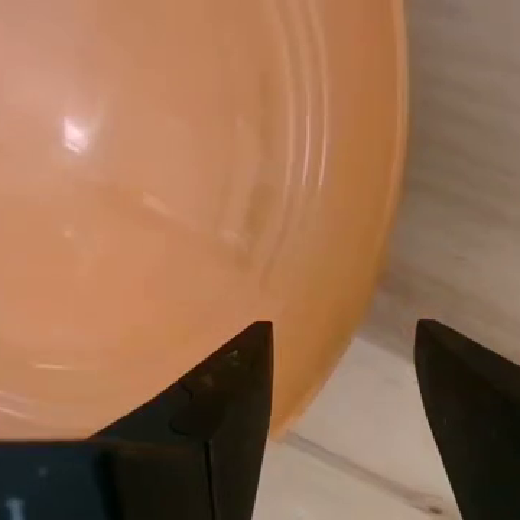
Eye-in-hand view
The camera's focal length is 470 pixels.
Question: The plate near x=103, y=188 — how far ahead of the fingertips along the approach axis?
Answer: 0.064 meters.

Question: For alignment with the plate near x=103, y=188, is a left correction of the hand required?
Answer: Yes.

